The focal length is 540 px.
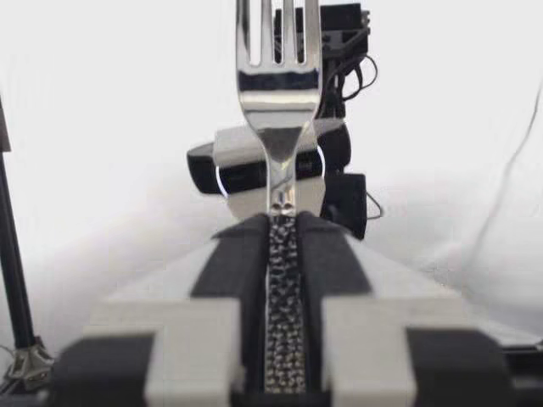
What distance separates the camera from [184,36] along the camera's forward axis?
80.9 cm

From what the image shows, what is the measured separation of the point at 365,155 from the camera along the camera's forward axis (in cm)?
85.6

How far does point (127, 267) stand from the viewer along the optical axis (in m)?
0.851

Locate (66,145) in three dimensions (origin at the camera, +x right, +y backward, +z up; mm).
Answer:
(-335, -818, 84)

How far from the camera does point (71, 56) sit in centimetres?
80.1

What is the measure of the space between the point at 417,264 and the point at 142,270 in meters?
0.444

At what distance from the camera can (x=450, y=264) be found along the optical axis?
87.6 cm

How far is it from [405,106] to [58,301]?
0.618m

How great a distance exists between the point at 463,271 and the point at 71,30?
70.6 cm

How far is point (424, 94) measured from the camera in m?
0.831

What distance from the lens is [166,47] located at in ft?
2.656

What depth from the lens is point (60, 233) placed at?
32.71 inches

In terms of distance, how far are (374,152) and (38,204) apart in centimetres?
52.3

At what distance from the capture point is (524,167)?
838mm

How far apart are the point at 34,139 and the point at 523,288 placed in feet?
2.545

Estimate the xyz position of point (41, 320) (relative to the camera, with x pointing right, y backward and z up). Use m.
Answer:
(-0.383, -0.841, -0.188)

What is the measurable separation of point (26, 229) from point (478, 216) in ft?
2.295

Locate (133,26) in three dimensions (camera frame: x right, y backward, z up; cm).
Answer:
(-22.9, -80.2, 25.8)
